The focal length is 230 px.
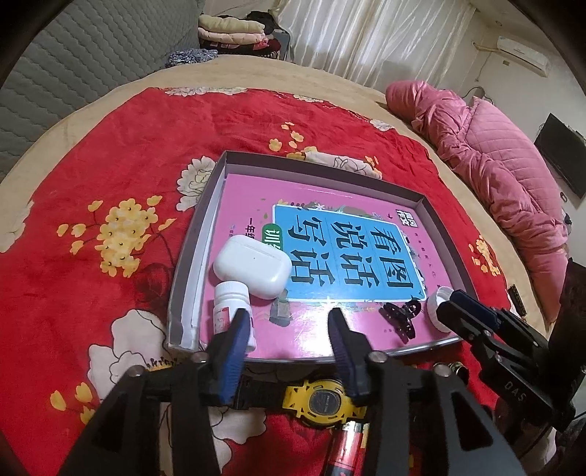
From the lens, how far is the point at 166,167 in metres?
0.235

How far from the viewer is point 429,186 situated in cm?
40.6

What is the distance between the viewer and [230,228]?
0.210m

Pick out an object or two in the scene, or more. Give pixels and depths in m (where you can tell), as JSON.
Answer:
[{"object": "pink book", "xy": [315, 339], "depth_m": 0.165}, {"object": "shallow grey tray", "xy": [196, 256], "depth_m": 0.172}, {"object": "white pill bottle", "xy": [231, 298], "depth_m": 0.143}, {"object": "white lid", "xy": [433, 304], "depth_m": 0.197}, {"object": "red battery", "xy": [346, 452]}, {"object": "pink quilted coat", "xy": [494, 165]}]

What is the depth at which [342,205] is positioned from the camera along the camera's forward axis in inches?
10.77

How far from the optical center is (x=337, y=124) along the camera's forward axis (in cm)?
44.1

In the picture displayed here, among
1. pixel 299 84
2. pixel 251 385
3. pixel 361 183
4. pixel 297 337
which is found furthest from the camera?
pixel 299 84

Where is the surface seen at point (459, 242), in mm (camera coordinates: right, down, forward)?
(306, -24, 322)

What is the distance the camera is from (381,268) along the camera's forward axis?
0.736 ft

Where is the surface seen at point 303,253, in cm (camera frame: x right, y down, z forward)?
(1.3, -0.2, 21.2)

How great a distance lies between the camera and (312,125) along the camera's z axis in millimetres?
390

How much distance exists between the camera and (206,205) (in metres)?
0.198

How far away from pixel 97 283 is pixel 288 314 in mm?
171

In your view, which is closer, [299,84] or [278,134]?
[278,134]

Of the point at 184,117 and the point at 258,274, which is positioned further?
the point at 184,117

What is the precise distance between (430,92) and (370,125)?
0.542 meters

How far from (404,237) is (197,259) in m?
0.249

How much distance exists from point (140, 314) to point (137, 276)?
3.7cm
